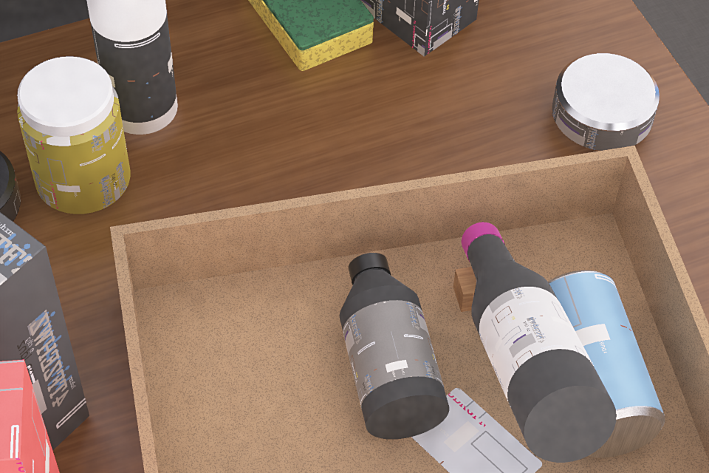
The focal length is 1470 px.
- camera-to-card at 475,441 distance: 105 centimetres
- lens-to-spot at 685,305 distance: 104 centimetres
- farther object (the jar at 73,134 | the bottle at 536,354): The jar
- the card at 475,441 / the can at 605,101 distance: 32 centimetres
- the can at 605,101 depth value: 120 centimetres
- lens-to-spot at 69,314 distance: 111 centimetres
